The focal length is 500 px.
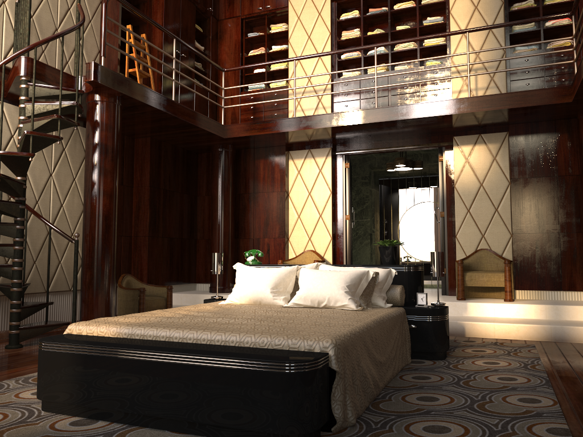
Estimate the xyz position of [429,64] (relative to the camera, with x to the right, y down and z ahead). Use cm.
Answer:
(171, -191, 625)

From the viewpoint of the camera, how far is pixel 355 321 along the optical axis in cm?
263

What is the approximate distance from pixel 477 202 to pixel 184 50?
4143mm

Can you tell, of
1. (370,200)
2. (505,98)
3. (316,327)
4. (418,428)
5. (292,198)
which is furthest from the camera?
(370,200)

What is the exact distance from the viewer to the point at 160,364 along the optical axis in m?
2.06

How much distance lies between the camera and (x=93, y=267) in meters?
4.43

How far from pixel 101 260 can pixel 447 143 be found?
409cm

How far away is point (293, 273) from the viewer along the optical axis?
3540 mm

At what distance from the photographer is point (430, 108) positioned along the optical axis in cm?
532

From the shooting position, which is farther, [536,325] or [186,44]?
[186,44]

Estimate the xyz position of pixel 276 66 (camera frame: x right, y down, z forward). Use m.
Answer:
(-0.21, -2.13, 7.07)

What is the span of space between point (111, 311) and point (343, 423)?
9.95 feet

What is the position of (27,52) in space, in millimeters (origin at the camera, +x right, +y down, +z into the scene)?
(-2014, -1264, 3844)

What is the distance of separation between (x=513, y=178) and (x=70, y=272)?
4.87m

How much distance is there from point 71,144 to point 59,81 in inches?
41.0

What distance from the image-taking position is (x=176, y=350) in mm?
2079

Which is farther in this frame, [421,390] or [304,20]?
[304,20]

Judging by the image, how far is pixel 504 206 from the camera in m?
5.66

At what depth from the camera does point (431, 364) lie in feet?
11.0

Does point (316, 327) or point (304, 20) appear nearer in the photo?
point (316, 327)

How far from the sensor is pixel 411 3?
641 cm

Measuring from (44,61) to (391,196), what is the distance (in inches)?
206

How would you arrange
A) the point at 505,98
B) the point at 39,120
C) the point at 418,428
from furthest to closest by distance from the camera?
the point at 505,98 > the point at 39,120 > the point at 418,428
